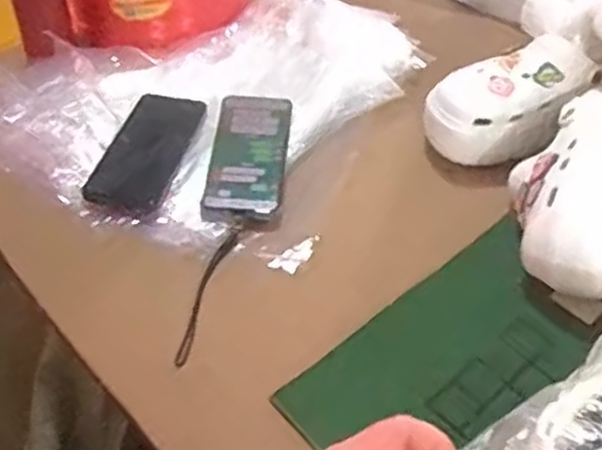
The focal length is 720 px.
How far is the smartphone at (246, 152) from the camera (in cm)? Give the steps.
Edges: (251, 96), (234, 219)
Physical size across the line of sight ≈ 12.4 cm
Apparent size = √((251 − 234)² + (219 − 96)²) = 124 px
Distance = focal length × physical size ÷ apparent size = 720 × 12.4 ÷ 124 = 72.0 cm
